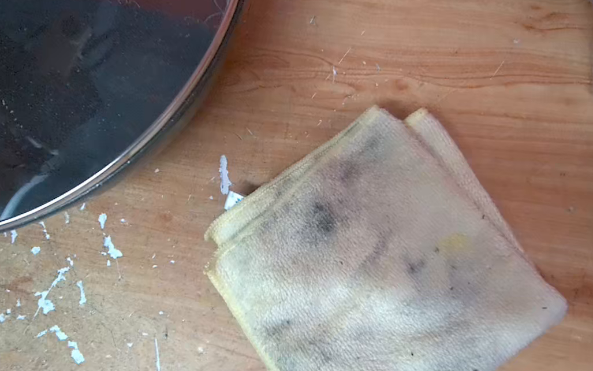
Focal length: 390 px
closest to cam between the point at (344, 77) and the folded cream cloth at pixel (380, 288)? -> It's the folded cream cloth at pixel (380, 288).
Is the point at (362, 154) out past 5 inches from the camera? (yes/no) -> Yes
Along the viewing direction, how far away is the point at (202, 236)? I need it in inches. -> The point at (202, 236) sits about 10.3 inches away.
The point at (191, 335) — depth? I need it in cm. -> 24.6 centimetres or so.
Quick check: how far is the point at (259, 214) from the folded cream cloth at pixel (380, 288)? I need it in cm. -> Just about 8.5 centimetres.
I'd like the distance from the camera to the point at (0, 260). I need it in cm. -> 26.7 centimetres from the camera.
